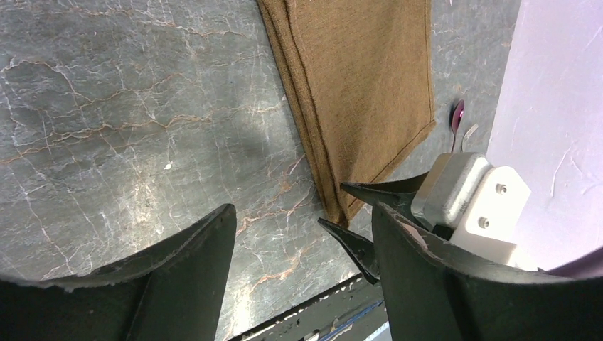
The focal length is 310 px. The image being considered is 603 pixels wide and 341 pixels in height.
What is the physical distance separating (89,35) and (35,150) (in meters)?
0.063

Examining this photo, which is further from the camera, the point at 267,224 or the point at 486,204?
the point at 267,224

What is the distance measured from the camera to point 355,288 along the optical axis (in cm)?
40.7

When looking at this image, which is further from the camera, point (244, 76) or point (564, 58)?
point (564, 58)

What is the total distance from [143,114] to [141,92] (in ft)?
0.042

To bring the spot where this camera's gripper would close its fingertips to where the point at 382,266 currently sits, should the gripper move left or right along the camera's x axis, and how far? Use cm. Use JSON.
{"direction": "right", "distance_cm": 3.4}

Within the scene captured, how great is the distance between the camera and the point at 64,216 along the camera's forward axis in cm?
16.4

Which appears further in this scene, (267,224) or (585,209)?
(585,209)

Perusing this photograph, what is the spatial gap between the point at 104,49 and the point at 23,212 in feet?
0.301

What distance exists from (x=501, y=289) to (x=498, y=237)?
0.118m

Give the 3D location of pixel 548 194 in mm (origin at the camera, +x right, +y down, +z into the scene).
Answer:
(528, 50, 663)

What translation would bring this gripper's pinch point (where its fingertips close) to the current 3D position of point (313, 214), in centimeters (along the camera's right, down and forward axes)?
(0.9, 2.6, 16.3)

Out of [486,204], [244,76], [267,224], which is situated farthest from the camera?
[267,224]

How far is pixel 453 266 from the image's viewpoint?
0.243 ft

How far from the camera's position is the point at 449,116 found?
0.509 meters

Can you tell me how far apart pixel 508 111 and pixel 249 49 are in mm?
700

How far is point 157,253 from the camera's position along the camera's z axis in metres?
0.087

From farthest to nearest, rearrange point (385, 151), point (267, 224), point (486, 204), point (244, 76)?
point (385, 151) > point (267, 224) > point (244, 76) > point (486, 204)

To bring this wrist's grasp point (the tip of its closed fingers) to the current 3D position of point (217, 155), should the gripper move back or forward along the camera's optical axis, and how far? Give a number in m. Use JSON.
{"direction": "forward", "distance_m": 0.072}

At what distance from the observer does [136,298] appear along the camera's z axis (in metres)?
0.062

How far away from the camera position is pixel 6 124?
14.1 centimetres

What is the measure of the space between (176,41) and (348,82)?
0.551 ft

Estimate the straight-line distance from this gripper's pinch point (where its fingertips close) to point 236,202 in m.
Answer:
0.107

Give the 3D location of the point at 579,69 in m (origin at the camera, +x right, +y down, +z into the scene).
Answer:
(0.549, -0.204, 0.612)

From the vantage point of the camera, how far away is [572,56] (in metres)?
0.617

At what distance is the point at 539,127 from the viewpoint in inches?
26.15

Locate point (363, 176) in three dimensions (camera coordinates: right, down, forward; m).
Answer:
(0.066, 0.006, 0.354)
